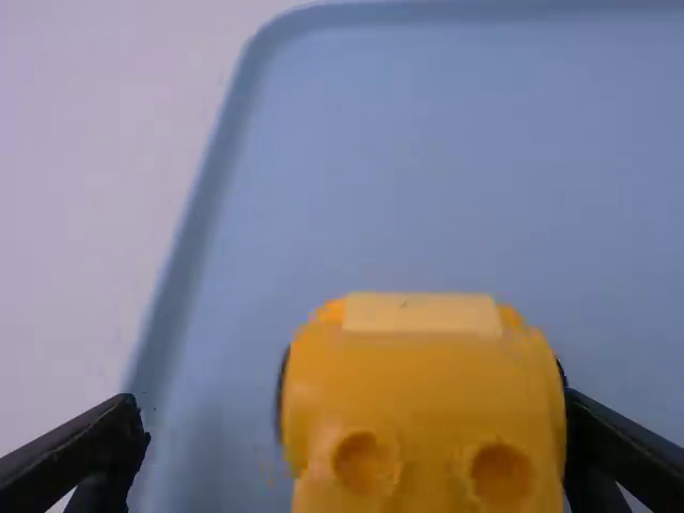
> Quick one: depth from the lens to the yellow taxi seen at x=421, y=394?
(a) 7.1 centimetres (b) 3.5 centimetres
(a) 7.1 centimetres
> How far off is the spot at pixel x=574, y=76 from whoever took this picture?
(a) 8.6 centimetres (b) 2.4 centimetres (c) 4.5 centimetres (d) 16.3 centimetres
(d) 16.3 centimetres
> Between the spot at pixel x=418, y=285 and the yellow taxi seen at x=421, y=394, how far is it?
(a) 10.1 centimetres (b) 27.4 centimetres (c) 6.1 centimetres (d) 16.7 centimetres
(c) 6.1 centimetres
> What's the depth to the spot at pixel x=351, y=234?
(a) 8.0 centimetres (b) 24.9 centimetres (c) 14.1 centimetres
(c) 14.1 centimetres
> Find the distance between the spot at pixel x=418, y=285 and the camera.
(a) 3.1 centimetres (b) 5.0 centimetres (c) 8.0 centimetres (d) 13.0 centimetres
(d) 13.0 centimetres
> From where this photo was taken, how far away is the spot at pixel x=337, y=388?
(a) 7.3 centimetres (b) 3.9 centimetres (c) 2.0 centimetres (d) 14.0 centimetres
(a) 7.3 centimetres
